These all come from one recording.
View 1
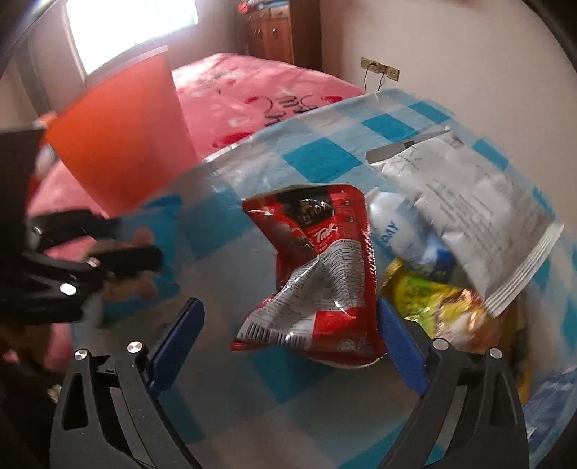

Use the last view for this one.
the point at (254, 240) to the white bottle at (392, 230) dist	9.5 cm.
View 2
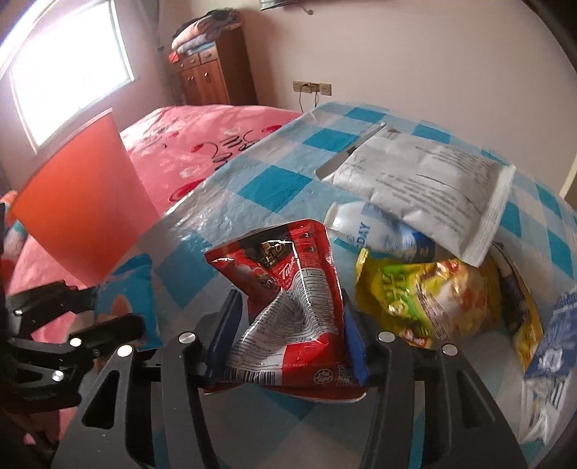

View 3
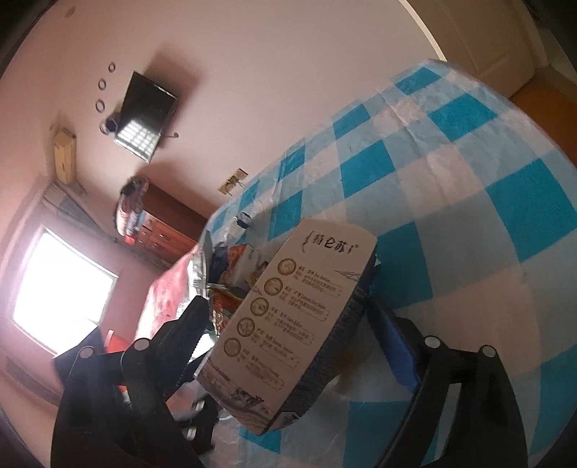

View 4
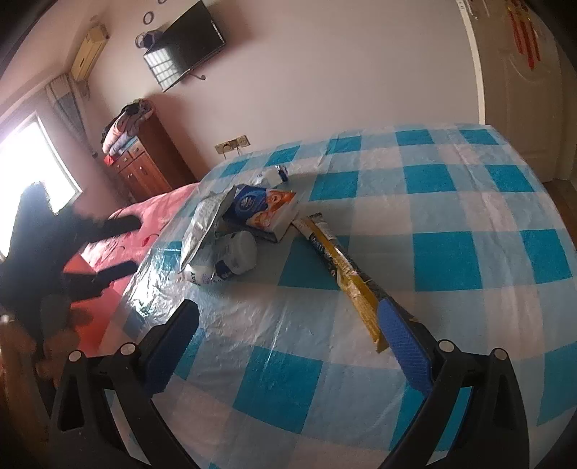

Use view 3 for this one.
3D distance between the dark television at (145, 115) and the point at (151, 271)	208.8 cm.
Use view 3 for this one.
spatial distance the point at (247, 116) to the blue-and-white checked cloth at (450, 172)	140.5 cm.
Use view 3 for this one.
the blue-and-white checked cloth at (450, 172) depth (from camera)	12.7 cm.
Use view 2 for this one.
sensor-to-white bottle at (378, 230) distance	13.0 cm.
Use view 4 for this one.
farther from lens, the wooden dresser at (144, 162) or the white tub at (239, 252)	The wooden dresser.
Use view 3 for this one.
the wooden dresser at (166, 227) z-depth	189.3 cm.
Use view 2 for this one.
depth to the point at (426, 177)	11.9 cm.
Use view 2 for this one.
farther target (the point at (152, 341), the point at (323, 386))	The point at (152, 341).
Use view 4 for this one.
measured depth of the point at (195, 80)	122.3 cm.
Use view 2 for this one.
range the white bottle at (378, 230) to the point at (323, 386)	9.4 cm.
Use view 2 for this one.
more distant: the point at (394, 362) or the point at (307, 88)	The point at (307, 88).
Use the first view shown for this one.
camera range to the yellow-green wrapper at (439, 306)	9.6 cm.
